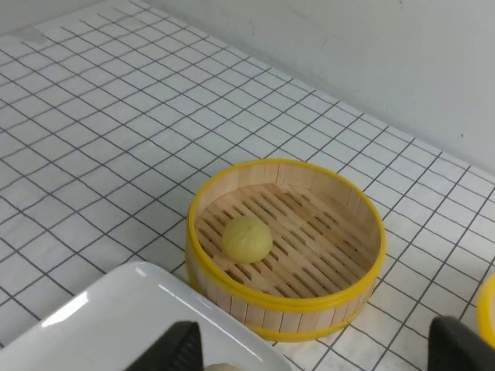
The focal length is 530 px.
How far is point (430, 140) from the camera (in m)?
0.85
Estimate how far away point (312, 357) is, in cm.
54.4
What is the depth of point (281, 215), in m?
0.65
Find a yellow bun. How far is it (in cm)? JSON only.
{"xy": [246, 236], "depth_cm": 57.1}
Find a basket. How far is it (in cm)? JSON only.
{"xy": [295, 295], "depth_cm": 56.4}
